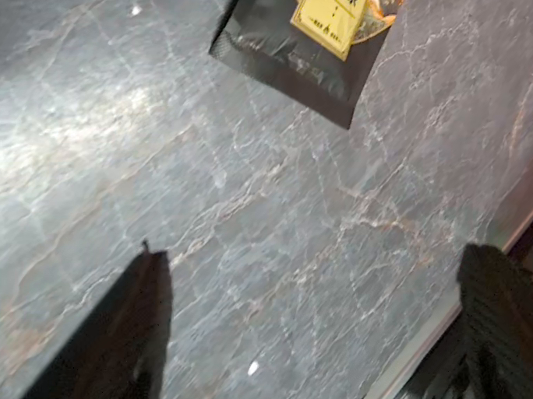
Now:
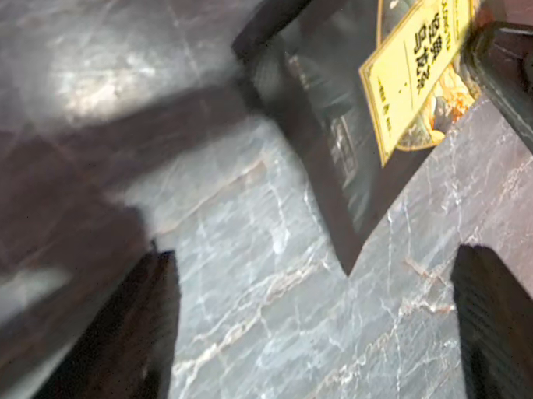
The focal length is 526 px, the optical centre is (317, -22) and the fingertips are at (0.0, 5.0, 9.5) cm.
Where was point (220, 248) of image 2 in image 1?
[172, 186]
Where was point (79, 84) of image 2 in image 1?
[52, 89]
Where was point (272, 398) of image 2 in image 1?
[237, 293]
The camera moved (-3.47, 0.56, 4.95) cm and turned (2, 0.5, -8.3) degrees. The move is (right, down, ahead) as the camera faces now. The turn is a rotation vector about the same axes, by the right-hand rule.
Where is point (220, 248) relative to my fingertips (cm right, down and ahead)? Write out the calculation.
Match in image 1: (172, 186)
Lens distortion: small
With the camera's turn undone = (172, 186) rotated by (-2, -0.5, 8.3) degrees = (135, 184)
Shift in x = 135 − 220 = -85 px
Pixels from centre = 135 − 317 = -182 px
Depth = (focal length × move right − pixels from centre × move ahead) ÷ shift = (526 × (-3.47) − (-182) × 4.95) ÷ (-85) = (-1825.22 − (-900.9)) ÷ (-85) = -924.32 ÷ (-85) = 10.9 cm
Right of the camera ≈ -2.0 cm
Down from the camera ≈ 5.3 cm
Offset = (right, down, depth) − fingertips = (-2.0, 5.3, 10.9) − (0.0, 5.0, 9.5) = (-2.0, 0.3, 1.4) cm
Between the fingers? maybe
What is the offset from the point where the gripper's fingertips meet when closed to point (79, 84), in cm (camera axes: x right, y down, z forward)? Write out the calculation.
Match in image 1: (52, 89)
Lens distortion: small
With the camera's turn undone = (52, 89) rotated by (-2, -0.5, 8.3) degrees = (30, 68)
Shift in x = 30 − 79 = -49 px
Pixels from centre = 30 − 317 = -287 px
Depth = (focal length × move right − pixels from centre × move ahead) ÷ shift = (526 × (-3.47) − (-287) × 4.95) ÷ (-49) = (-1825.22 − (-1420.65)) ÷ (-49) = -404.57 ÷ (-49) = 8.3 cm
Right of the camera = (x − centre x) × depth ÷ focal length = (79 − 317) × 8.3 ÷ 526 = -3.8 cm
Down from the camera = (y − centre y) × depth ÷ focal length = (84 − (-22)) × 8.3 ÷ 526 = 1.7 cm
Offset = (right, down, depth) − fingertips = (-3.8, 1.7, 8.3) − (0.0, 5.0, 9.5) = (-3.8, -3.3, -1.2) cm
Between the fingers? no
